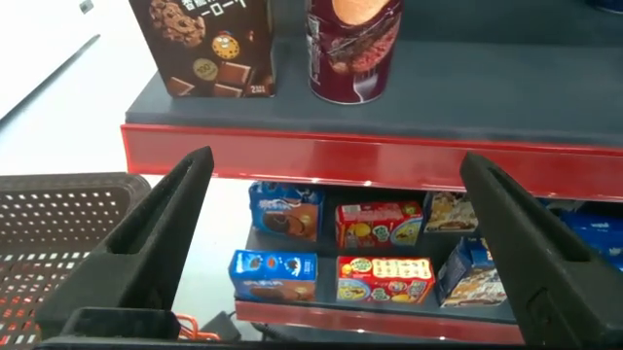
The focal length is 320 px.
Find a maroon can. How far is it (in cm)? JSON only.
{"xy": [353, 25], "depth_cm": 20.7}
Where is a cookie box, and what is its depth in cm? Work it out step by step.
Pixel: (394, 280)
Edges: (338, 279), (434, 280)
Apparent size = √((434 − 338)² + (280 − 279)²) = 96 px
Real size ≈ 15.1 cm
Depth = focal length × real size / apparent size = 320 × 15.1 / 96 = 50.3 cm
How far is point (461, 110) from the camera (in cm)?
25.8
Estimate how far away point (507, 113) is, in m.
0.257
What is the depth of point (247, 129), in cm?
23.7
